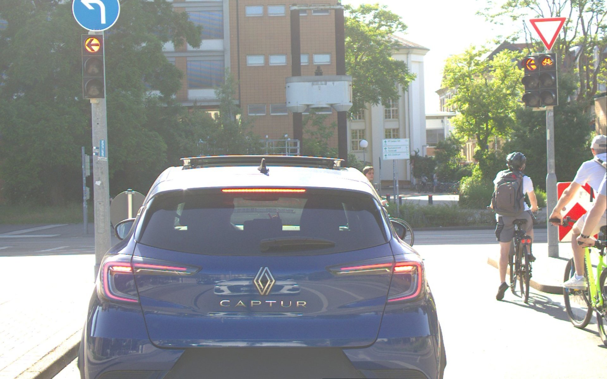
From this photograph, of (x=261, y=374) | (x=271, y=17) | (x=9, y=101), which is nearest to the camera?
(x=261, y=374)

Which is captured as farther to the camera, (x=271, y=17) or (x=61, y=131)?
(x=271, y=17)

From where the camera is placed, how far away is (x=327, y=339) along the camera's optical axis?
4.87 m

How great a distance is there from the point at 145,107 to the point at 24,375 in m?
45.9

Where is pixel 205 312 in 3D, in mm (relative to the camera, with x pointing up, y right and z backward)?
(-568, -434, -4868)

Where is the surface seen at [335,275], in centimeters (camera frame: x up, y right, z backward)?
(-41, 15, -490)

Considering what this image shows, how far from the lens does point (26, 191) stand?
6392cm

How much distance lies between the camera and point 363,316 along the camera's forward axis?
493 cm

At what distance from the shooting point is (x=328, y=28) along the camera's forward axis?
3132 inches

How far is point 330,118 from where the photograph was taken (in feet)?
225

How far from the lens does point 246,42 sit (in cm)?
7942

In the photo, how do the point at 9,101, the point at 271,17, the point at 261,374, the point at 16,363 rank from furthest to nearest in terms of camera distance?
1. the point at 271,17
2. the point at 9,101
3. the point at 16,363
4. the point at 261,374

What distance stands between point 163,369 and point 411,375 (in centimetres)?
112

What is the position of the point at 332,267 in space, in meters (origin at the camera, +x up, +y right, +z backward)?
(-0.37, 0.14, -4.98)

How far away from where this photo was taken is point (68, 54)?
5094 centimetres

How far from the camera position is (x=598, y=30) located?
66.2 metres

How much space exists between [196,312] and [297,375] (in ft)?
1.77

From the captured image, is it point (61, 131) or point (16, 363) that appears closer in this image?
point (16, 363)

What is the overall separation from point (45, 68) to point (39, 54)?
4.88 feet

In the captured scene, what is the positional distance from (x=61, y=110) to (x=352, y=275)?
157ft

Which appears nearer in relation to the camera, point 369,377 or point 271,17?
point 369,377

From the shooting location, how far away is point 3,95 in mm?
50461

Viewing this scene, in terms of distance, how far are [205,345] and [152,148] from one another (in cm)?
4918
